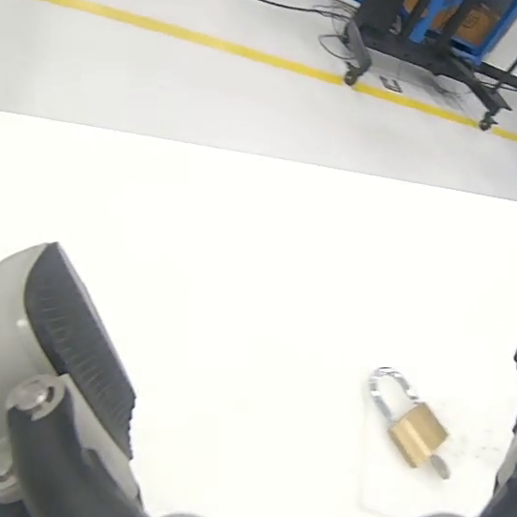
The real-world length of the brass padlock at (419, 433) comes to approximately 99 millimeters.
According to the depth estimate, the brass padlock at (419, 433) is 351 millimeters from the camera.
